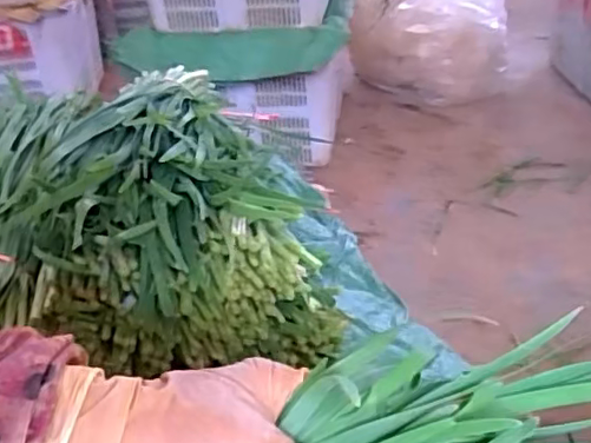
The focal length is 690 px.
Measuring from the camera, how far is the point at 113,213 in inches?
19.86

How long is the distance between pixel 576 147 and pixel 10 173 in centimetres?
128.3

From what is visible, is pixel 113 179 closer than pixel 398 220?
Yes

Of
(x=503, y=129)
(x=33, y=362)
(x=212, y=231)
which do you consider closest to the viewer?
(x=33, y=362)

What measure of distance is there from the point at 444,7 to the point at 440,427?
1.56m

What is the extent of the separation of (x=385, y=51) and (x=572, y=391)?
159.0 cm

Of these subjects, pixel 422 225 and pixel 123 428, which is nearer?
pixel 123 428

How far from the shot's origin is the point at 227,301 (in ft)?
1.66

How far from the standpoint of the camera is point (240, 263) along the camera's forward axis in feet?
1.63

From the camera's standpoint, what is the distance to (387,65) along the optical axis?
181.8 centimetres

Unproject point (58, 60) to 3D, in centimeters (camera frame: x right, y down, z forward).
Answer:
(-62.7, -42.7, 180.7)

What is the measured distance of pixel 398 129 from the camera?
1.72 m

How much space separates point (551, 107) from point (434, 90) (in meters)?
0.30

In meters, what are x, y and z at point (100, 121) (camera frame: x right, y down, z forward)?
(-0.166, -0.085, 0.585)

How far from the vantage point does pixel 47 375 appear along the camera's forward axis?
0.27m

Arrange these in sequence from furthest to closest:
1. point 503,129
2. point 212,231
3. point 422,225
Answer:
point 503,129
point 422,225
point 212,231

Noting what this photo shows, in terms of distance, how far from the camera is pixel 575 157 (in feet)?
4.95

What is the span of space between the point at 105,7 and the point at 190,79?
5.262ft

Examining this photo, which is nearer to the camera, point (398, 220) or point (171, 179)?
point (171, 179)

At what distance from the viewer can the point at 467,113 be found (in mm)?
1771

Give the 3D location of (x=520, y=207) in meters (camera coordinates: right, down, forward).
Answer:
(0.462, -0.028, 1.398)

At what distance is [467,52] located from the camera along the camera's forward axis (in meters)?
1.74

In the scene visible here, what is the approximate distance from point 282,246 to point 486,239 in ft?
2.97
